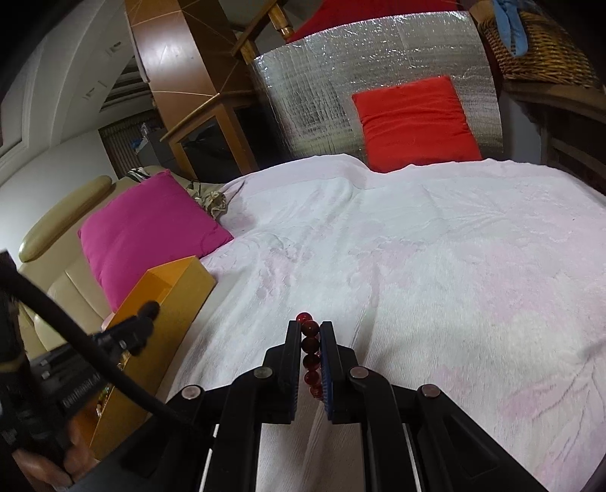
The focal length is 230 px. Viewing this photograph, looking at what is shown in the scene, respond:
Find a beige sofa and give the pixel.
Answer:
(57, 223)

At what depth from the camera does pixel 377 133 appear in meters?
0.674

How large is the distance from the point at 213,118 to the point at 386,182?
75.1 centimetres

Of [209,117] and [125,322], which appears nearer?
[125,322]

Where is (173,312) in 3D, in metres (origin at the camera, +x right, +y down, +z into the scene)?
(-0.193, 0.068, 0.293)

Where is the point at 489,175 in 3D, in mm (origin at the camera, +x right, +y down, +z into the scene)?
(407, -201, 370)

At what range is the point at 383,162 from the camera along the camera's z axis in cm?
65.9

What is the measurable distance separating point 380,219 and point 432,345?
9.73 inches

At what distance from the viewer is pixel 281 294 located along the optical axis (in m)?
0.310

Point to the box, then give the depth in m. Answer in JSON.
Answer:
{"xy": [178, 288], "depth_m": 0.308}

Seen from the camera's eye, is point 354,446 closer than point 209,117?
Yes

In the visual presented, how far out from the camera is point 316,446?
137mm

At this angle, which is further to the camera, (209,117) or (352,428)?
(209,117)

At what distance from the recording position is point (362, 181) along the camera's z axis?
0.539 metres

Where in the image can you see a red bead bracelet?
(310, 346)

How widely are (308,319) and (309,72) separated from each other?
3.319 feet

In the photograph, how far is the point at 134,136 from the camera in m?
3.113

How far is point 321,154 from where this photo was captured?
0.978m

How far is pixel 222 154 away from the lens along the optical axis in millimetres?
892

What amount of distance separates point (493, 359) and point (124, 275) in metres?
0.652
